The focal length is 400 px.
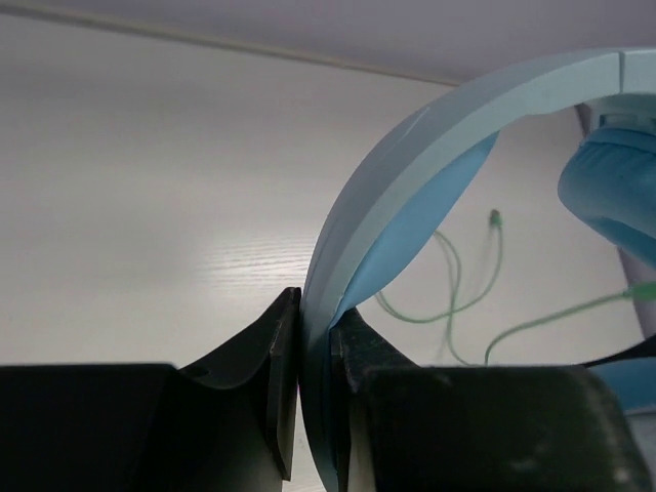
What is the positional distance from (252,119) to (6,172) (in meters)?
0.278

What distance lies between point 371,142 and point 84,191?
0.381 m

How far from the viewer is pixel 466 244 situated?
0.622 meters

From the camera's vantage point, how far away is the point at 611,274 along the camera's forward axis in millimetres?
742

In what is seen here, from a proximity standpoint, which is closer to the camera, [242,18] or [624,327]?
[242,18]

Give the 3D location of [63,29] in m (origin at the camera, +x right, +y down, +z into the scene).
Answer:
(-0.315, -0.262, 0.467)

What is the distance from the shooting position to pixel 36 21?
457 mm

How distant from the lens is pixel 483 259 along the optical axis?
0.627m

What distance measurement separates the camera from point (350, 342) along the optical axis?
92mm

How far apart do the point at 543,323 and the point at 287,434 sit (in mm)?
652

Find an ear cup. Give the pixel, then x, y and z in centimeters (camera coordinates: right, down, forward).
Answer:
(615,195), at (8.6, -1.7, 12.0)

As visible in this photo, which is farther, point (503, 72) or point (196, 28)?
point (196, 28)

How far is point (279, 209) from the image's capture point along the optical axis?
20.27 inches

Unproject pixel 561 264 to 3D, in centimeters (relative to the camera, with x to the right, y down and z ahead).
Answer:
(40.1, 2.3, 69.3)

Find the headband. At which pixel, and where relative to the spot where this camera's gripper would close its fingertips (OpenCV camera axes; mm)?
(410,154), offset (25, -40, -53)

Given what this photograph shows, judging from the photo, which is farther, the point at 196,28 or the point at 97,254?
the point at 196,28

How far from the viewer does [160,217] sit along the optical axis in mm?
455

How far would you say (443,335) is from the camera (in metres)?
0.564

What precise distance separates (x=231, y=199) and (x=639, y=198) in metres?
0.436

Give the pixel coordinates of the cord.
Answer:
[451, 297]
